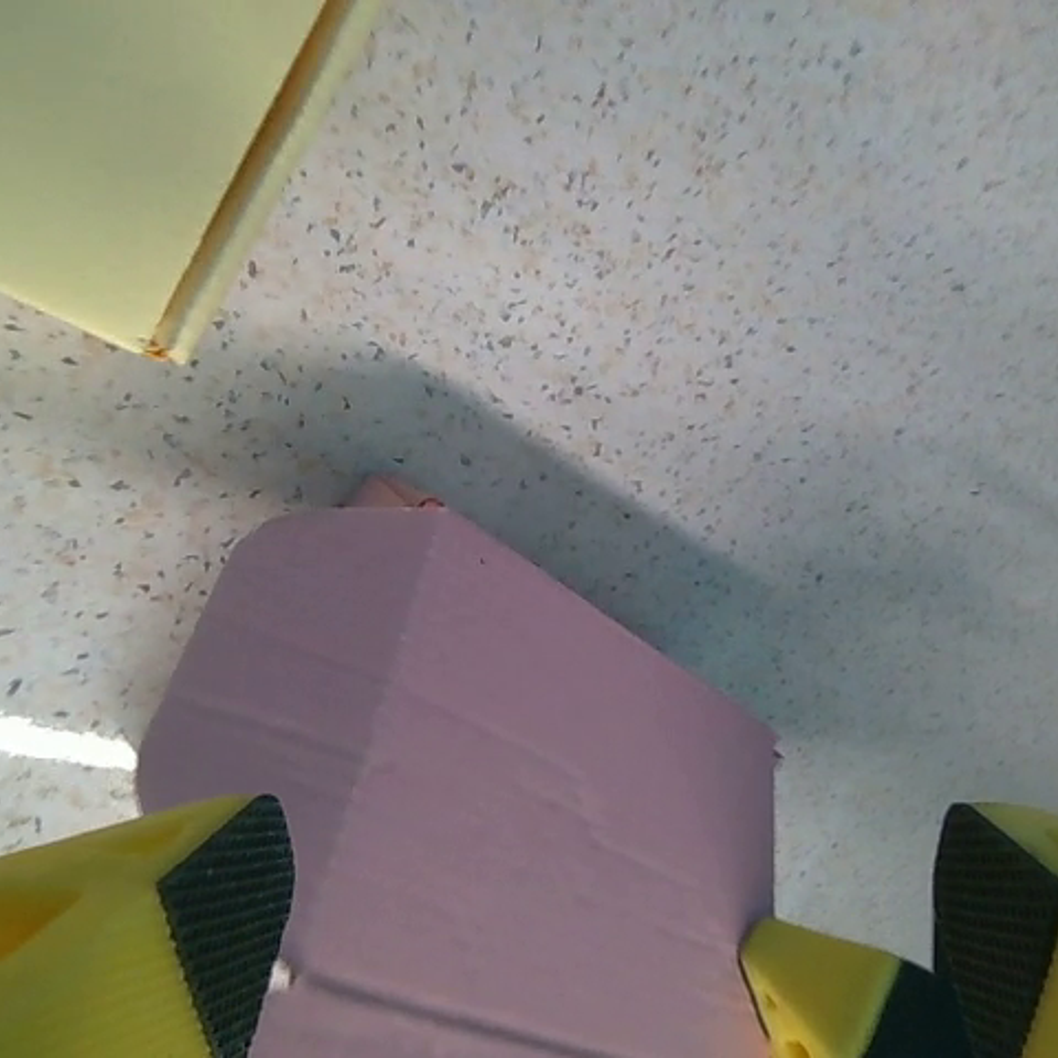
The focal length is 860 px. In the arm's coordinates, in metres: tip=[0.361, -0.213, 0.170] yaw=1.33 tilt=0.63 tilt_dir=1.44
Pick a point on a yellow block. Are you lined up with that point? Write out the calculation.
Yellow block: pixel (93, 155)
Going straight down, the gripper lands at: (243, 463)
Offset right in the picture ~ -0.023 m
Offset up in the picture ~ 0.071 m
Picture right, in the arm's axes = (cos(yaw), sin(yaw)) = (cos(1.33), sin(1.33)) = (0.238, 0.971)
Picture up, in the arm's axes = (-sin(yaw), cos(yaw)) = (-0.971, 0.238)
Move = offset right * picture right + offset up * picture up = -0.023 * (0.238, 0.971) + 0.071 * (-0.971, 0.238) = (-0.074, -0.005) m
Goal = tip + move = (0.361, -0.213) + (-0.074, -0.005) = (0.287, -0.218) m
Length of the move = sqrt((-0.074)**2 + (-0.005)**2) = 0.074 m
Lined up (within 0.02 m)? 0.074 >= 0.02, so no
